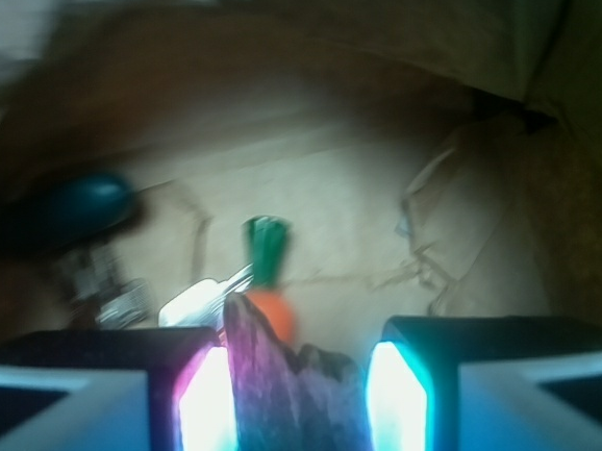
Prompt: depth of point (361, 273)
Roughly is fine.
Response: 16 cm

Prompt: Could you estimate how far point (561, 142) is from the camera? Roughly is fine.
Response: 15 cm

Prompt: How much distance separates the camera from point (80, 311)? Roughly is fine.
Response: 15 cm

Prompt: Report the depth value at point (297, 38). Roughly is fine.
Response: 15 cm

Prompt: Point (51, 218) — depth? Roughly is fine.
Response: 14 cm

